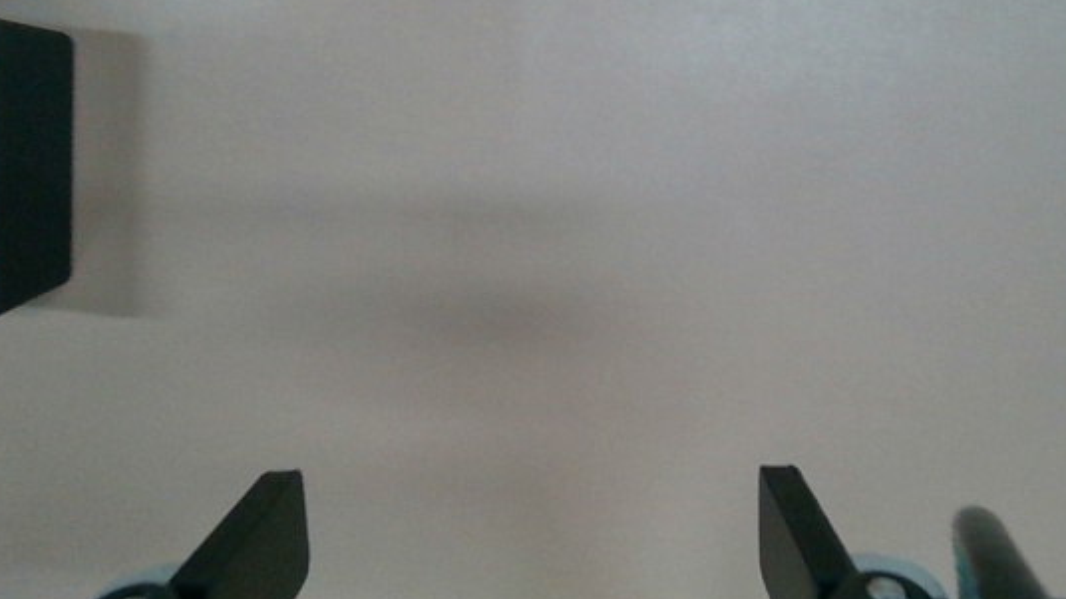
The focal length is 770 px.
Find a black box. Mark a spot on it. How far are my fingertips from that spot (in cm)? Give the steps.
Where the fingertips would meet: pixel (533, 480), depth ≈ 16.4 cm
Black box: pixel (6, 72), depth ≈ 57.6 cm
Ahead = object depth − fingertip depth = 57.6 − 16.4 = 41.2 cm
Right of the fingertips ≈ -42.5 cm
Down from the fingertips ≈ -15.6 cm
Distance = √(ahead² + right² + down²) = √(41.2² + (-42.5)² + (-15.6)²) = 61.2 cm
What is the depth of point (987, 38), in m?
0.612
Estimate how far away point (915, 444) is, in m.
0.664
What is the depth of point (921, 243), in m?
0.639
